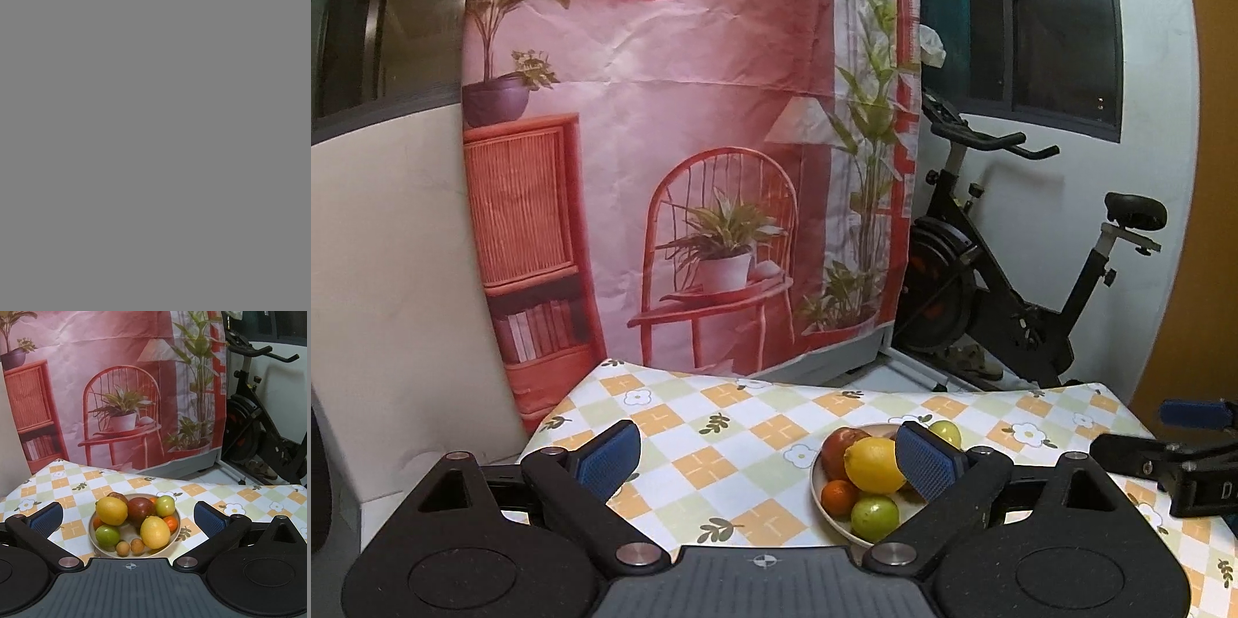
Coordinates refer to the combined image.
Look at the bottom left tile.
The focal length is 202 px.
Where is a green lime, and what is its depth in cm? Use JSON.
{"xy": [107, 535], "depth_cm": 36.0}
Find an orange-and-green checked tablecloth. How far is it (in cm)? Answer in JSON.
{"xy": [245, 499], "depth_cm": 45.2}
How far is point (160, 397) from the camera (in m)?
1.038
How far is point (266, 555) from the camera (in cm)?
5.1
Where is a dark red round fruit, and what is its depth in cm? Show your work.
Position in the image: (140, 508)
Edges: (128, 519), (149, 499)
Size in the image = √((149 − 128)² + (519 − 499)²) = 29 px
Physical size ≈ 6.0 cm
Distance = focal length × physical size / size in the image = 202 × 6.0 / 29 = 41.8 cm
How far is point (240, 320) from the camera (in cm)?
121.9
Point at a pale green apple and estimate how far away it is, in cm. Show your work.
Position in the image: (165, 505)
Edges: (163, 495), (166, 516)
Size in the image = √((166 − 163)² + (516 − 495)²) = 21 px
Physical size ≈ 4.5 cm
Distance = focal length × physical size / size in the image = 202 × 4.5 / 21 = 43.3 cm
